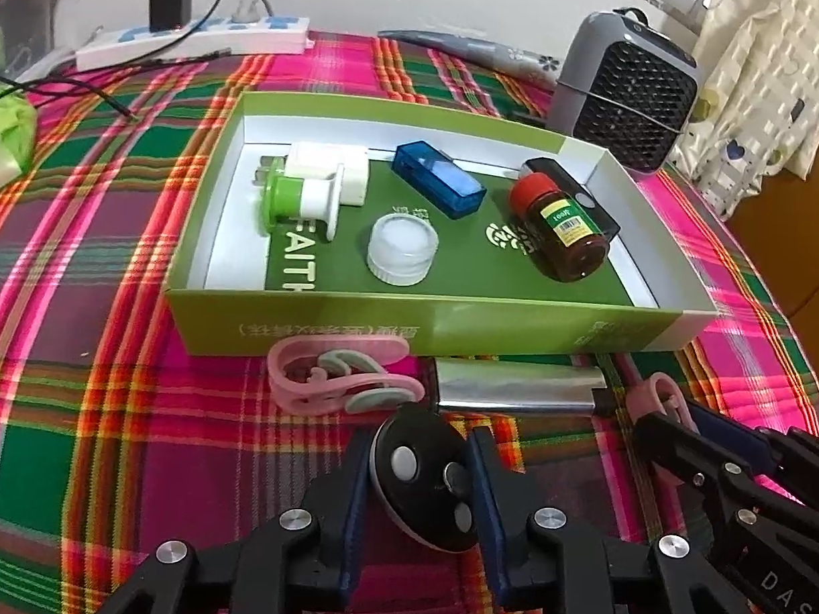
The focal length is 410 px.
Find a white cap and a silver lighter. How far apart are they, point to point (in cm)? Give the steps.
White cap: pixel (403, 239), depth ≈ 16.1 cm
Silver lighter: pixel (517, 388), depth ≈ 14.5 cm
Offset across the image ≈ 7.0 cm
Depth offset = 16.1 − 14.5 = 1.6 cm
Straight-line distance = √(offset across the image² + depth offset²) = √(7.0² + 1.6²) = 7.2 cm
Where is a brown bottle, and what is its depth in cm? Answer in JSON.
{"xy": [558, 227], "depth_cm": 18.3}
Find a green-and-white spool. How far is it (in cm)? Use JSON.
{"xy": [299, 198], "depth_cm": 15.5}
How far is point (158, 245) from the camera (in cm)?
15.4
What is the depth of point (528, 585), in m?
0.062
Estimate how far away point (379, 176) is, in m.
0.213
